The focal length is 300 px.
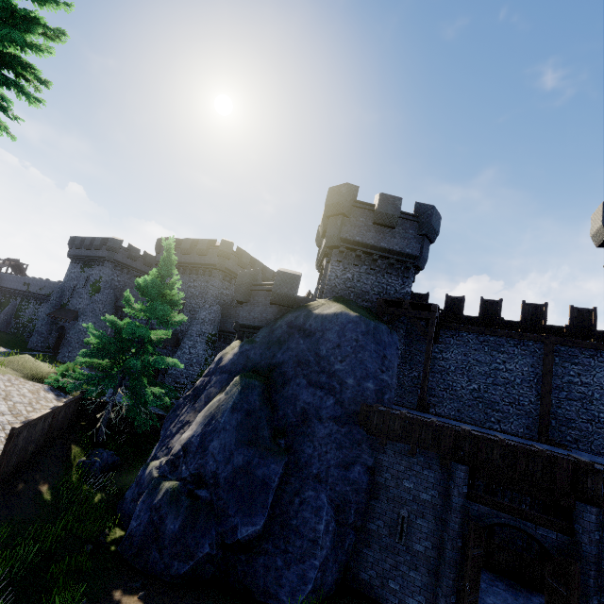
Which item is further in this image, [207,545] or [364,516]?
[364,516]

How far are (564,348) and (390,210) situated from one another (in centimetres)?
1118

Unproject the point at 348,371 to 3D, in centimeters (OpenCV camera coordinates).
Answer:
(191, 284, 1235)

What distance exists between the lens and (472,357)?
54.0 feet

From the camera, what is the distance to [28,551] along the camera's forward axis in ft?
26.5

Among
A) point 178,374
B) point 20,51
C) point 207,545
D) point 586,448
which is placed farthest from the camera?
point 178,374

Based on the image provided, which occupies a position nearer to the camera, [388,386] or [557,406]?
[388,386]

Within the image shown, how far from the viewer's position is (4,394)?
46.6ft

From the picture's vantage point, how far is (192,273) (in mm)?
33562

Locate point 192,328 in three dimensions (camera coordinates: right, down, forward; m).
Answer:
(-11.04, 2.72, 30.59)

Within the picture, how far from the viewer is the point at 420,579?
9.37m

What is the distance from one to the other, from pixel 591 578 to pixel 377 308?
1115cm

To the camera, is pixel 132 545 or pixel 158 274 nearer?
pixel 132 545

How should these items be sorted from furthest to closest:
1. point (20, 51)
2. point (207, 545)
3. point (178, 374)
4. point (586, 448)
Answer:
point (178, 374) → point (586, 448) → point (20, 51) → point (207, 545)

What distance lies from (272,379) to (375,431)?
15.0 feet

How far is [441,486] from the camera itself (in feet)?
32.1

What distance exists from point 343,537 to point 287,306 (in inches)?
398

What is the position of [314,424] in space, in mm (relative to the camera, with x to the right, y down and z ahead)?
(475, 4559, 11266)

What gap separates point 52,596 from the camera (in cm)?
740

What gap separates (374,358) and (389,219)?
28.4 ft

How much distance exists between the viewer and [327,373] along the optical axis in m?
12.4

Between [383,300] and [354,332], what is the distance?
142 inches

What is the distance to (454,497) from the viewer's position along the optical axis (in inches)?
370
